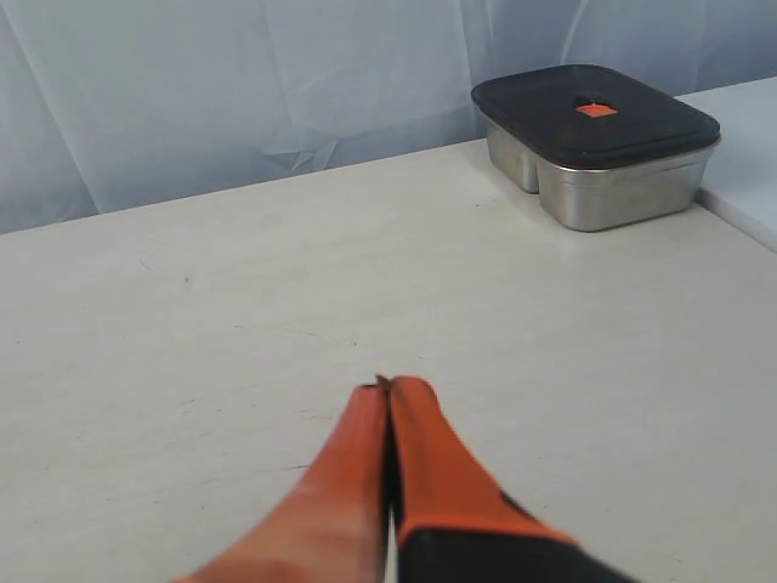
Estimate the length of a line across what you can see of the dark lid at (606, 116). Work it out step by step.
Real span ≈ 18.3 cm
Edge pixels: (488, 116), (710, 116)
Span in pixels = 710 - 488 = 222 px
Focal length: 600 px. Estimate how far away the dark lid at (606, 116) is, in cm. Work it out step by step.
Distance from the camera = focal length × real span / span in pixels = 600 × 18.3 / 222 = 49.5 cm
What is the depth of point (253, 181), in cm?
71.7
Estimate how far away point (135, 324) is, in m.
0.46
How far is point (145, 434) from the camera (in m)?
0.37
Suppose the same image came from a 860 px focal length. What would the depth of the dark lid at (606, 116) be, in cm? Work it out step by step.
Distance from the camera = focal length × real span / span in pixels = 860 × 18.3 / 222 = 70.9 cm
